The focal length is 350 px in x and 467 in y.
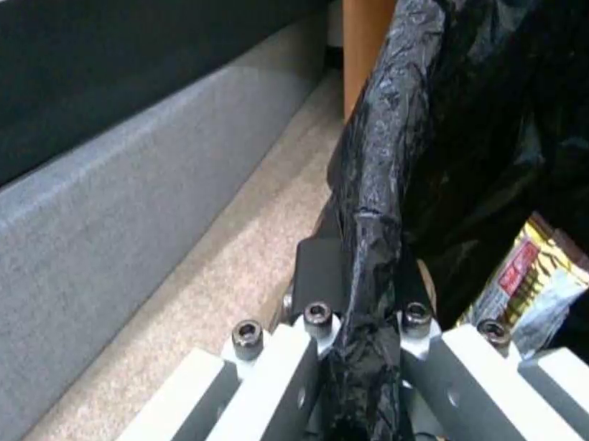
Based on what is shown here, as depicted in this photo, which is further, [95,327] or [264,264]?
[264,264]

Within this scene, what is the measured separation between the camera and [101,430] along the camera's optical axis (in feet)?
1.306

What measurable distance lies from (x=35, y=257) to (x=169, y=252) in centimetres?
17.7

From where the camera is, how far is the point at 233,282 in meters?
0.517

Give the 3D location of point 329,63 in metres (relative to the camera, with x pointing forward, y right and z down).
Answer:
(1.040, 0.105, -0.349)

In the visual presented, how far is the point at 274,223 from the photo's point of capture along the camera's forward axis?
0.596 metres

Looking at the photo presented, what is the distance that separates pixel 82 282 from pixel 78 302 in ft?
0.061

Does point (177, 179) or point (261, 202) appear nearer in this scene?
point (177, 179)

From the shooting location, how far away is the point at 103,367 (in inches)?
17.68

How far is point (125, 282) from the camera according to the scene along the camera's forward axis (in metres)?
0.474

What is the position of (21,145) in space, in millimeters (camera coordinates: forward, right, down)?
(359, -265, -54)

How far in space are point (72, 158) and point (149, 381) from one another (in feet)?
0.686

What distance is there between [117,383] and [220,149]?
30.0 centimetres

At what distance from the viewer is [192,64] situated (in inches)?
19.88

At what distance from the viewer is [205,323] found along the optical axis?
1.554 feet

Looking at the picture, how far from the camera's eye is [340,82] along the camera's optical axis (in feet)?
3.171

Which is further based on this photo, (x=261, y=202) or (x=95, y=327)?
(x=261, y=202)
